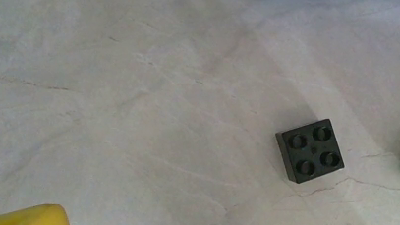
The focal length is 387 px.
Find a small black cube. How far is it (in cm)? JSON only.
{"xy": [310, 149], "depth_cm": 23.1}
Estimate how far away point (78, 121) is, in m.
0.227
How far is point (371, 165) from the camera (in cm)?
25.5
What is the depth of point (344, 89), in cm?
26.0
